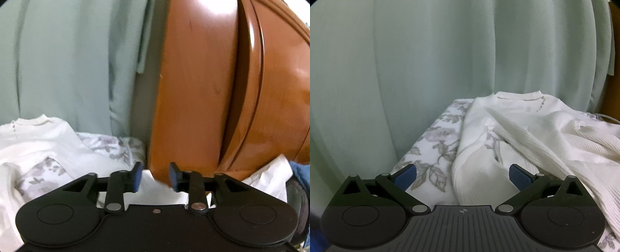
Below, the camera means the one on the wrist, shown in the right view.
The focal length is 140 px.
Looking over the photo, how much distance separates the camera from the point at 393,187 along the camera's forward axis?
0.254ft

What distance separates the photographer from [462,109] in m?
0.434

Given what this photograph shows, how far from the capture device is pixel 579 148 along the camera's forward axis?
208 millimetres

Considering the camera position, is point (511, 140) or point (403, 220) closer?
point (403, 220)

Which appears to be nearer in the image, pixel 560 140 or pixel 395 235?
pixel 395 235

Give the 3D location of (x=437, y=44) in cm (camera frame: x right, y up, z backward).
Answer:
(-10.2, 30.9, -44.7)

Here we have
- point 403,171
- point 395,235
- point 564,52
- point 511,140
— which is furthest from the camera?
point 564,52

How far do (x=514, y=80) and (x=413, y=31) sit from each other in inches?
15.87

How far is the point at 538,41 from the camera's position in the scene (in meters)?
0.369

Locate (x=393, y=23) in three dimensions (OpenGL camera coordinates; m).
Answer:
(-0.251, 0.373, -0.350)

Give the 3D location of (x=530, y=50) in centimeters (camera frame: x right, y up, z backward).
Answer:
(21.7, 27.1, -39.6)

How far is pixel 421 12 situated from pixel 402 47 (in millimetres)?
146

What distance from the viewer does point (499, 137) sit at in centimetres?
26.8

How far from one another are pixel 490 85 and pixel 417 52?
0.294 m

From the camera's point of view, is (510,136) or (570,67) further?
(570,67)

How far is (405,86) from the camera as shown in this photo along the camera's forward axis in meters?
0.462

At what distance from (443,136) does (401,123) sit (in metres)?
0.227

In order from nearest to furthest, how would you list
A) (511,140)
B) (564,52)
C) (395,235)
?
(395,235) < (511,140) < (564,52)

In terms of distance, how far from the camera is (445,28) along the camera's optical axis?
41.0cm

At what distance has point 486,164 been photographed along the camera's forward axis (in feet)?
0.674

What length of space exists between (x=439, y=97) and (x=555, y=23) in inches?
20.66

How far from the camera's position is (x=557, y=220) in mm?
44

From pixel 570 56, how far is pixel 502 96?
12.31 inches
